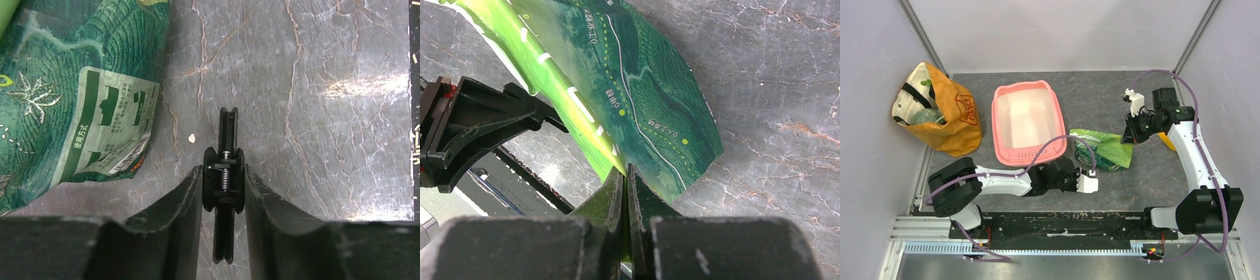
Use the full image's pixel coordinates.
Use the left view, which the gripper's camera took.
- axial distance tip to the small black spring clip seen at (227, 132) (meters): 0.023
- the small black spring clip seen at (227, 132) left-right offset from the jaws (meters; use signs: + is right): 0.002
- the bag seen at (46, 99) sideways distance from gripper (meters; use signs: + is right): -0.088
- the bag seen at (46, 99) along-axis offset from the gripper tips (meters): 0.014
